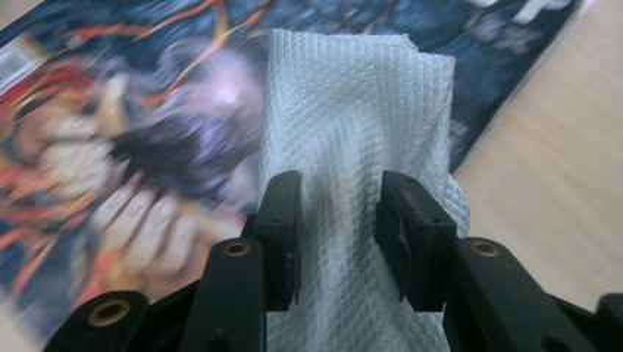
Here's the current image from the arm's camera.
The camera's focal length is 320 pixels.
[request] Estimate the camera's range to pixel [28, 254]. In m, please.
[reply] It's about 0.109 metres away.
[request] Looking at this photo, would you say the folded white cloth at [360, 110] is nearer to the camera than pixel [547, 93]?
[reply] Yep
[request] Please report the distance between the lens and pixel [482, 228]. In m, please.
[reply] Roughly 0.123 metres.
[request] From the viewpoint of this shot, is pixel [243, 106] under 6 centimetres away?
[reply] Nope
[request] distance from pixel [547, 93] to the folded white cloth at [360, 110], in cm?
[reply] About 10.0 centimetres.
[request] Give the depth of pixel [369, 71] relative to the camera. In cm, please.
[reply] Around 10.1 centimetres.
